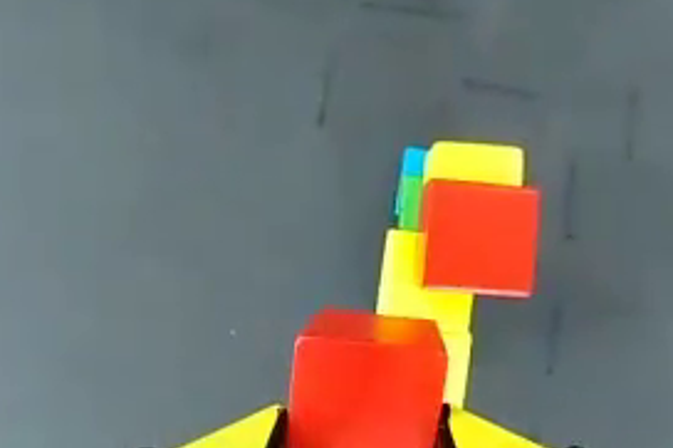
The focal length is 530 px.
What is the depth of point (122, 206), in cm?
25.5
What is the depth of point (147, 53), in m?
0.257
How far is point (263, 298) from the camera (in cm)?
25.4
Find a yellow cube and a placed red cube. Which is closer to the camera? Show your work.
Yellow cube: pixel (454, 159), depth ≈ 16.6 cm
Placed red cube: pixel (481, 226), depth ≈ 13.7 cm
Compare the depths: 13.7 < 16.6
Closer to the camera: placed red cube
